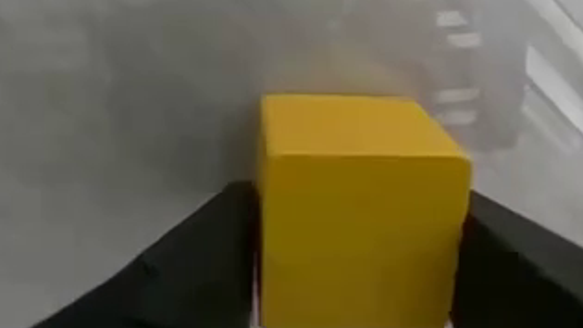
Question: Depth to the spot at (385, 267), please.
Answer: 0.09 metres

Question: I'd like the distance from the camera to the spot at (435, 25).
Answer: 0.12 metres

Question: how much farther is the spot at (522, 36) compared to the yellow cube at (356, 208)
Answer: 0.03 metres

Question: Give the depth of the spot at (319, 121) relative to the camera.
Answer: 0.10 metres

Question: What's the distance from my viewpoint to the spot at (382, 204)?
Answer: 0.09 metres

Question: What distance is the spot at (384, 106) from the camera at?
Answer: 0.11 metres

